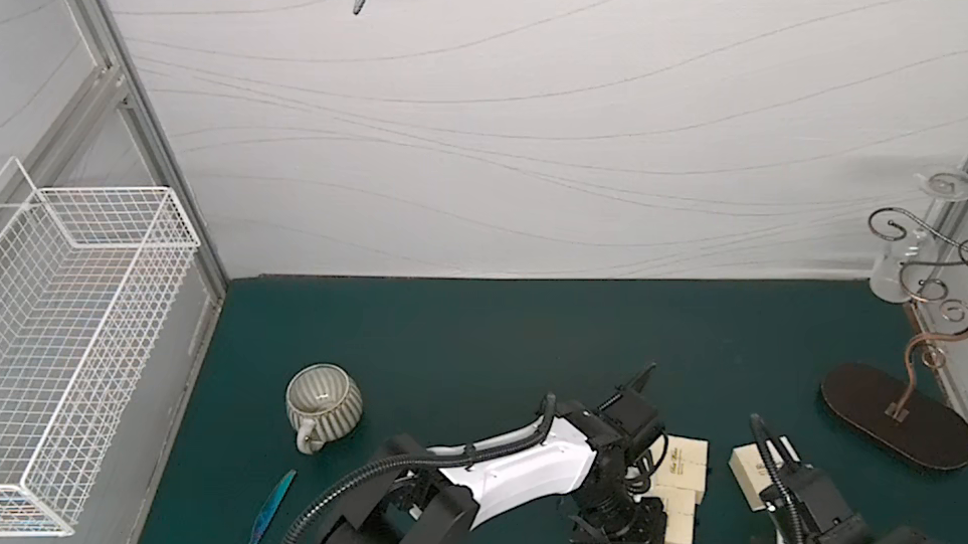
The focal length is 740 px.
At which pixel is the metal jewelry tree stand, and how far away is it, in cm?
(959, 262), 82.4 cm
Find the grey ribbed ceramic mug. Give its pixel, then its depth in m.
(324, 397), 1.074 m
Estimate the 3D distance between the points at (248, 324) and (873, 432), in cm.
97.1
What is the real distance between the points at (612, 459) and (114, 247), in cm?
60.3
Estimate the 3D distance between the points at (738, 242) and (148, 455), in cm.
95.8
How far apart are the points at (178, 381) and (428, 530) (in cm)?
78.8
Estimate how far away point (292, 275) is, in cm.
126.1
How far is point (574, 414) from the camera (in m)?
0.724
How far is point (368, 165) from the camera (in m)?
1.085
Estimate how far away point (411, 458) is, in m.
0.558
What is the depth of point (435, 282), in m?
1.243
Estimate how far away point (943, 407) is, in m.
1.084
